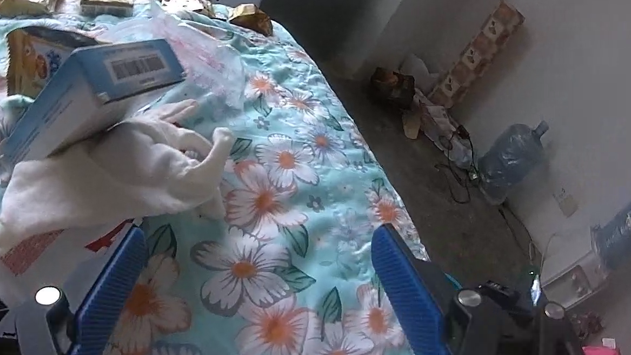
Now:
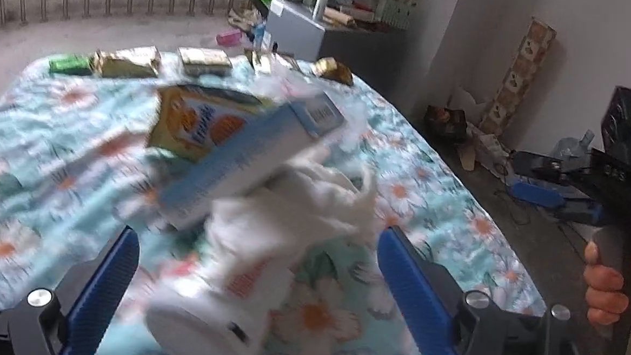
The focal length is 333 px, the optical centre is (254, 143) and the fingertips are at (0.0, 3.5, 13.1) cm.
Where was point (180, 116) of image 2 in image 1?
[32, 62]
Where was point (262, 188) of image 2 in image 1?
[76, 149]
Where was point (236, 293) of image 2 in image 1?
[9, 267]
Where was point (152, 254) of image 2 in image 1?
out of view
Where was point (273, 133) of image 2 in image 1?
[67, 90]
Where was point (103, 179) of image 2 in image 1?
out of view
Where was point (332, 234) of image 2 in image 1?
[149, 211]
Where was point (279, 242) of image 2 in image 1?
[65, 215]
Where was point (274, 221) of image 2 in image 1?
[70, 190]
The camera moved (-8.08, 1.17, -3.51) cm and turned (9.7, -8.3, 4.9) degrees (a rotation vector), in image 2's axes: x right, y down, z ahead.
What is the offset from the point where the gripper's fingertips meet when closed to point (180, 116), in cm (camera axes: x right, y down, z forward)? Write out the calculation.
Same point in image 1: (32, 62)
Lens distortion: too large to triangulate
Estimated depth ~ 27.3 cm
Right of the camera ~ -6.2 cm
Down from the camera ~ -2.3 cm
Offset = (right, down, depth) - fingertips = (-6.2, -2.3, 27.3) - (0.0, 3.5, 13.1) = (-6.2, -5.8, 14.2) cm
Would the fingertips close on that exact spot? no
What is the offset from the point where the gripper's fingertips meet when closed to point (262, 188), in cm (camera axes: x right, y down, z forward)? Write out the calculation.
Same point in image 1: (76, 149)
Lens distortion: too large to triangulate
Estimated depth ~ 21.6 cm
Right of the camera = (x - centre x) * depth / focal length = (262 - 254) * 21.6 / 333 = 0.5 cm
Down from the camera = (y - centre y) * depth / focal length = (188 - 143) * 21.6 / 333 = 2.9 cm
Offset = (right, down, depth) - fingertips = (0.5, 2.9, 21.6) - (0.0, 3.5, 13.1) = (0.5, -0.6, 8.5) cm
Would the fingertips close on that exact spot? no
